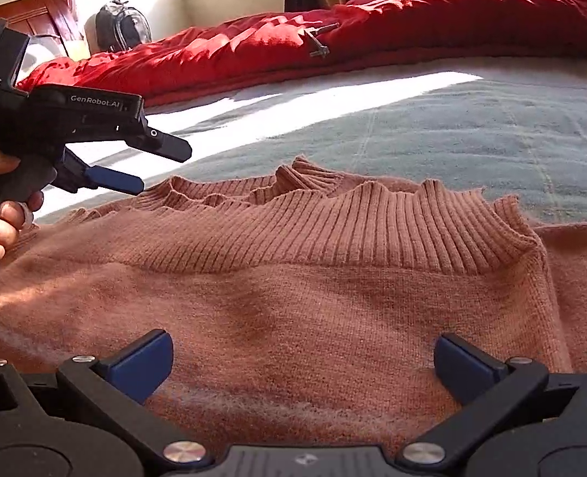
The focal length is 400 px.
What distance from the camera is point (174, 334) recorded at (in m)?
0.184

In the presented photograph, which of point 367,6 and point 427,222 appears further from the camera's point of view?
point 367,6

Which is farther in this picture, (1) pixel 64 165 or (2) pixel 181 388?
(1) pixel 64 165

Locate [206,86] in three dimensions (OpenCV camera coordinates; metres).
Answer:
(-0.193, -0.335, 0.839)

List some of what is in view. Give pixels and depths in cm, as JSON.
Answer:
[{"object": "salmon-pink knit sweater", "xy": [320, 292], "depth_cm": 18.2}, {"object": "red duvet", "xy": [429, 20], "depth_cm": 64.1}, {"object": "grey-blue bed cover", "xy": [565, 151], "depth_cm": 29.7}]

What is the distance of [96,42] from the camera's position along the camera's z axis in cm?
166.6

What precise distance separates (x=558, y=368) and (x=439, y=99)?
16.53 inches

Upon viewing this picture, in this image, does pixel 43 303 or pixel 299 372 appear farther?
pixel 43 303

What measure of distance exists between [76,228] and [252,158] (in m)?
0.194

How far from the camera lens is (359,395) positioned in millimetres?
134

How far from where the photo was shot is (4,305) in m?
0.238

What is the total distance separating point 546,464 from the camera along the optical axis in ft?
0.154

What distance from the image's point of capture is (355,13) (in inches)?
29.07

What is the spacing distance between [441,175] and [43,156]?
0.954 ft

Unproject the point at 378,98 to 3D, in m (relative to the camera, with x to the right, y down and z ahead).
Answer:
(0.113, -0.188, 0.514)

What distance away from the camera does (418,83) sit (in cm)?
53.9

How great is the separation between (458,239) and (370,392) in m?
0.098

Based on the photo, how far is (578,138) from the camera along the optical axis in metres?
0.313
